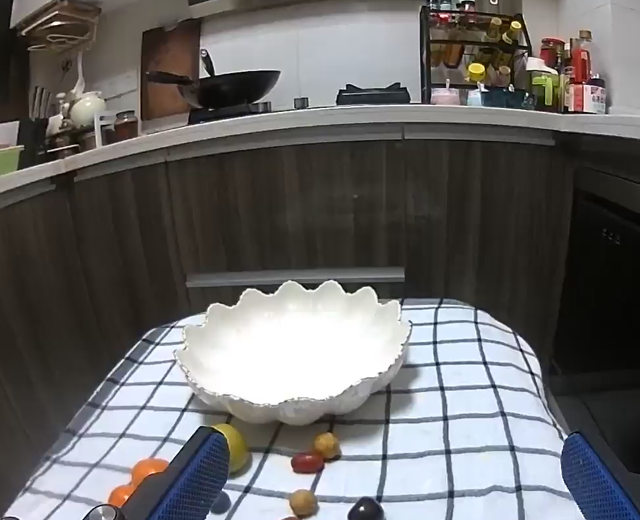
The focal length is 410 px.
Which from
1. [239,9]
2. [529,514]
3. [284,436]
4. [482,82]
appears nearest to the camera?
[529,514]

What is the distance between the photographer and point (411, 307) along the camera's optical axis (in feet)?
2.100

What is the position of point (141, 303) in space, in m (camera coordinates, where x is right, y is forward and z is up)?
(-0.538, 1.125, -0.112)

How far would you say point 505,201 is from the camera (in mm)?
871

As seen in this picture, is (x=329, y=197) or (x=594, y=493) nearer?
(x=594, y=493)

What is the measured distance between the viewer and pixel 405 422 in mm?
391

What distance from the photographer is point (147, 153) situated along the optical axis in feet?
3.198

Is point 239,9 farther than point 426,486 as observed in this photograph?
Yes

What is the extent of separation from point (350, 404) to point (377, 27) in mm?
1332

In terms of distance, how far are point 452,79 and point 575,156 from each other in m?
0.614

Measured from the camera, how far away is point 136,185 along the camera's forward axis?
3.309 feet

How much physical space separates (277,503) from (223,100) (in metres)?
1.112

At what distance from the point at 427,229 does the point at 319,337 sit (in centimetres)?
47.3

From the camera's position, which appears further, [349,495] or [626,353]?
[626,353]

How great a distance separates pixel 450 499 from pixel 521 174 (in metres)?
0.780

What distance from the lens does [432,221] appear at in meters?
0.919

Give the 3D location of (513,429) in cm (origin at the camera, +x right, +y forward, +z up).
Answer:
(18.7, 34.1, -16.6)

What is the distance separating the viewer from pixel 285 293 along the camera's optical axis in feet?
1.994

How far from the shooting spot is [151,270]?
3.553ft

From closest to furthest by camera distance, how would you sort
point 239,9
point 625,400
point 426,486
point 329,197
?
point 426,486
point 625,400
point 329,197
point 239,9

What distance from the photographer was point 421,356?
1.669ft

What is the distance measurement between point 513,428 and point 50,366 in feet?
3.767

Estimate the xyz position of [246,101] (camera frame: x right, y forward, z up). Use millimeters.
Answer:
(-239, 1177, 490)
